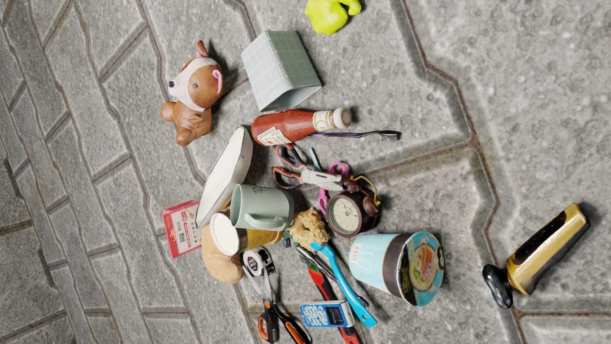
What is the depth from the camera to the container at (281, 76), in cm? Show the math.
Opposite edges: (268, 30), (294, 107)
Physical size across the view ≈ 14.0 cm
Size in pixels = sqrt((294 - 268)^2 + (107 - 30)^2) = 81 px
Focal length ≈ 440 px
Distance = focal length * physical size / size in pixels = 440 * 14.0 / 81 = 76.0 cm
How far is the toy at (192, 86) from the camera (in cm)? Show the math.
Opposite edges: (206, 50), (177, 144)
Physical size across the view ≈ 20.7 cm
Size in pixels = sqrt((206 - 177)^2 + (144 - 50)^2) = 98 px
Distance = focal length * physical size / size in pixels = 440 * 20.7 / 98 = 92.9 cm
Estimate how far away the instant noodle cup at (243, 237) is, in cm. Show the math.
Opposite edges: (211, 218), (274, 243)
Physical size across the view ≈ 14.0 cm
Size in pixels = sqrt((274 - 211)^2 + (243 - 218)^2) = 68 px
Distance = focal length * physical size / size in pixels = 440 * 14.0 / 68 = 90.6 cm
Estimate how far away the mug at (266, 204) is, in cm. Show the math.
Opposite edges: (230, 207), (294, 207)
Physical size across the view ≈ 12.0 cm
Size in pixels = 294 - 230 = 64 px
Distance = focal length * physical size / size in pixels = 440 * 12.0 / 64 = 82.5 cm
